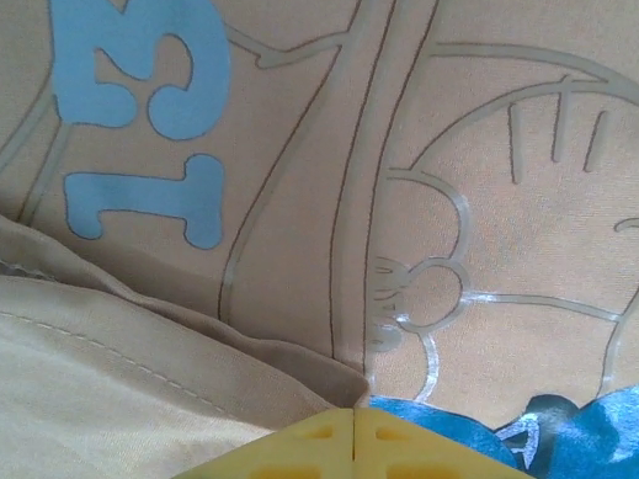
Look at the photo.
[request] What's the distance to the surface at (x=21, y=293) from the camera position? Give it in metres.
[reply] Close to 0.089m.
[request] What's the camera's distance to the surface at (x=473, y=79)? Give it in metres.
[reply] I'd say 0.083m.
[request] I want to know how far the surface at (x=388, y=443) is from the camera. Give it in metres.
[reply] 0.073m.
